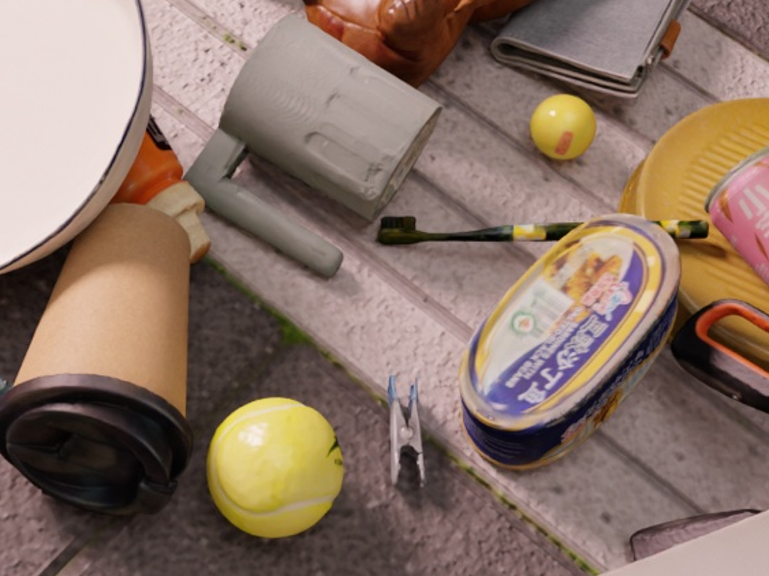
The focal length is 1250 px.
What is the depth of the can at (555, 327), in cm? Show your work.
Endpoints: (662, 228), (479, 454)
Actual size ~ 15.3 cm
Size in pixels = sqrt((662 - 479)**2 + (454 - 228)**2) = 291 px
Depth = focal length * actual size / size in pixels = 1250 * 15.3 / 291 = 65.7 cm
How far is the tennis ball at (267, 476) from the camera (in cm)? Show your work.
Endpoints: (275, 397), (275, 538)
Actual size ~ 6.8 cm
Size in pixels = 538 - 397 = 141 px
Depth = focal length * actual size / size in pixels = 1250 * 6.8 / 141 = 60.3 cm
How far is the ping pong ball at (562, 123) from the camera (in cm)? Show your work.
Endpoints: (562, 93), (562, 161)
Actual size ~ 4.2 cm
Size in pixels = 161 - 93 = 68 px
Depth = focal length * actual size / size in pixels = 1250 * 4.2 / 68 = 77.2 cm
